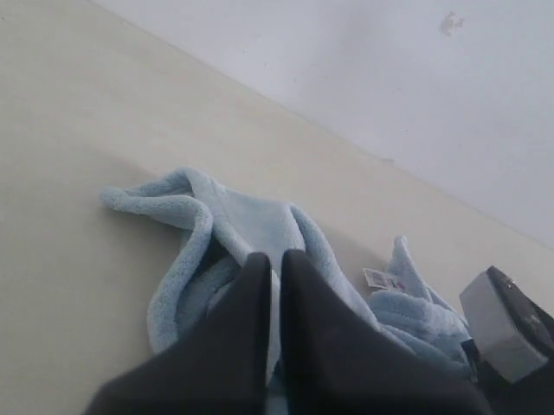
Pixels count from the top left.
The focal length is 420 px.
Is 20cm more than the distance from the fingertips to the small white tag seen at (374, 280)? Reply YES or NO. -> NO
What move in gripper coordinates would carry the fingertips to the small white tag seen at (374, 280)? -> 10.3cm to the right / 17.8cm down / 28.8cm forward
